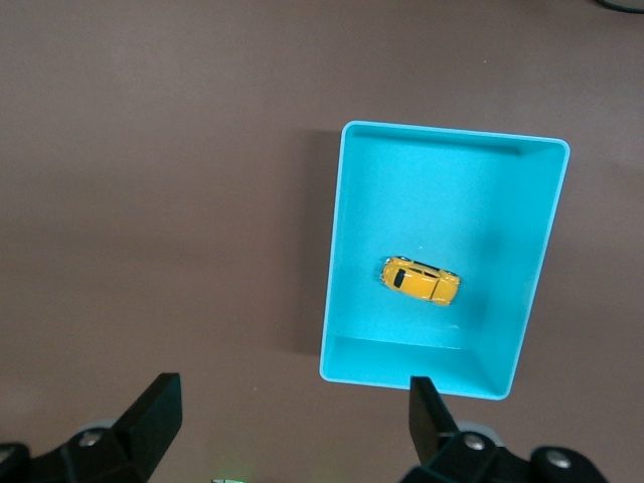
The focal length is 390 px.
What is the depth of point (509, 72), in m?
0.472
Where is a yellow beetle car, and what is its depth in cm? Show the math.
Pixel: (421, 281)
Edges: (384, 268), (455, 291)
Size in pixels = √((455 − 384)² + (291 − 268)²) = 75 px
True size ≈ 10.1 cm
Depth = focal length × true size / size in pixels = 390 × 10.1 / 75 = 52.5 cm
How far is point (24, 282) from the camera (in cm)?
59.3
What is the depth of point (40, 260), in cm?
58.1
